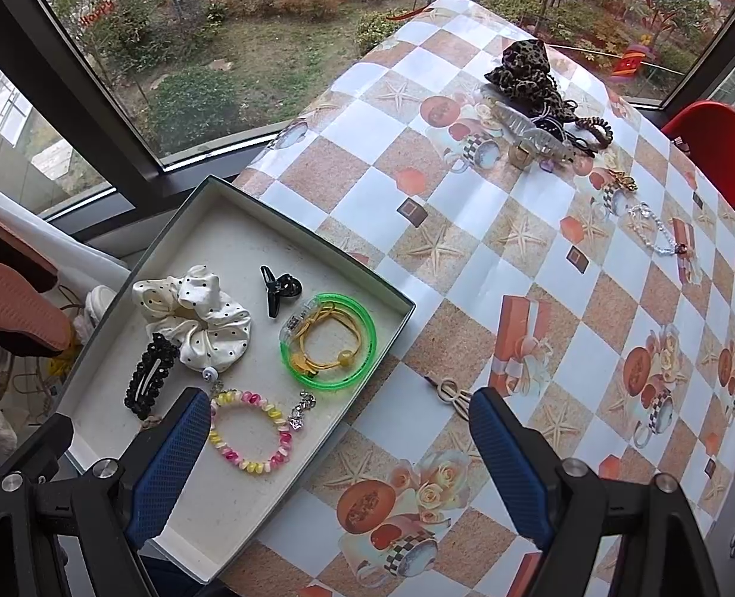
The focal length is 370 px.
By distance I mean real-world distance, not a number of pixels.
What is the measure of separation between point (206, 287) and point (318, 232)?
0.111 metres

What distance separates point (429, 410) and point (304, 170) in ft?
0.812

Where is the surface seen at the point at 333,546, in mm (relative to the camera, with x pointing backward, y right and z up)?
(-259, -25, -211)

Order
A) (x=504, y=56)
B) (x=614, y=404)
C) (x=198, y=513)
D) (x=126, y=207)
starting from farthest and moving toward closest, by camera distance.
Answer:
(x=126, y=207)
(x=504, y=56)
(x=614, y=404)
(x=198, y=513)

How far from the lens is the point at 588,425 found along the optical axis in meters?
0.293

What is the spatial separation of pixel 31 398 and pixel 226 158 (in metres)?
0.880

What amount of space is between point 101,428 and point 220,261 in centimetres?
20.2

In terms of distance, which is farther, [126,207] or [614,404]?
[126,207]

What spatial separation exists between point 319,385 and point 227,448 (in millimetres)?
96

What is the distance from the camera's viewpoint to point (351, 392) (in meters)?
0.290

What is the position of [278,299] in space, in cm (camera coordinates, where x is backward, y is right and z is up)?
(-29.5, -7.3, -0.1)

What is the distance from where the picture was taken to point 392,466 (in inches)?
11.02

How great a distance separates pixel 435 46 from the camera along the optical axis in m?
0.392

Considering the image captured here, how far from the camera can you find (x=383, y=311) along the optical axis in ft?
1.006

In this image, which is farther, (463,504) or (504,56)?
(504,56)

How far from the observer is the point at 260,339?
0.961 feet

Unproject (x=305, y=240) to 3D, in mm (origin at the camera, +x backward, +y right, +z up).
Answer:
(-299, -51, 48)

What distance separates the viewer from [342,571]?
253mm

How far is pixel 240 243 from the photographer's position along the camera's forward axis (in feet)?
1.025

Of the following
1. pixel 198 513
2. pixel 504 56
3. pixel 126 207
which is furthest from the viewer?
pixel 126 207

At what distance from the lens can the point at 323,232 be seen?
321mm

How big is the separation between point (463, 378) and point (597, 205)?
0.257m

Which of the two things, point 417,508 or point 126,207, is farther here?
point 126,207
